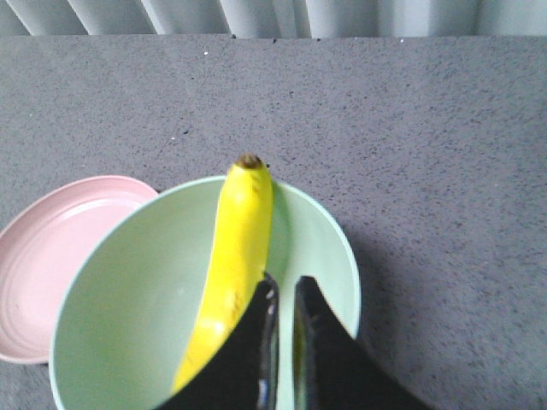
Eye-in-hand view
distance camera to the surface at x=368, y=155: 43 centimetres
measured distance the surface at x=256, y=20 to the surface at x=51, y=23: 38 centimetres
camera depth of the surface at x=79, y=97: 62 centimetres
the surface at x=215, y=115 vs the surface at x=505, y=221 farther: the surface at x=215, y=115
closest between the surface at x=199, y=81 and the surface at x=51, y=23: the surface at x=199, y=81
depth reading for the surface at x=256, y=20: 61 centimetres
